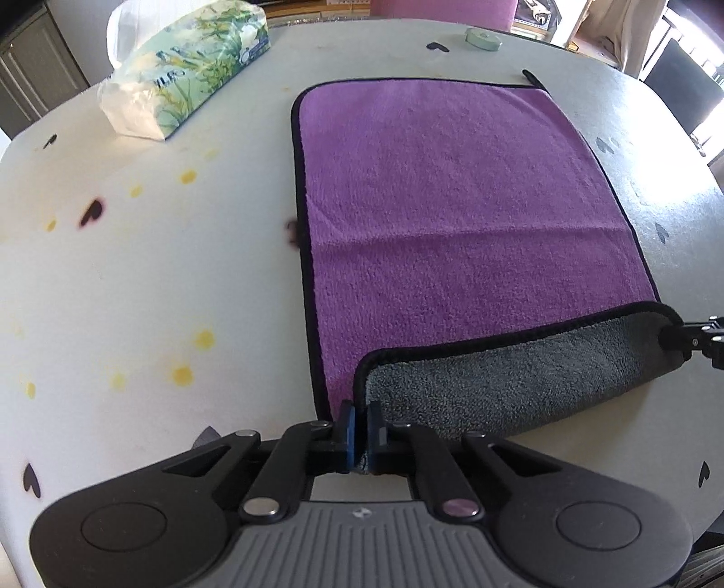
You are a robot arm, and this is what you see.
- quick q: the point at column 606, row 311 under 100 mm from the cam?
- nope
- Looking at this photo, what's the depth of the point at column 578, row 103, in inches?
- 10.9 in
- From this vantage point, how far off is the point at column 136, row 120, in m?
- 0.204 m
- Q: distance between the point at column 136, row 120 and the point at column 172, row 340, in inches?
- 8.1 in
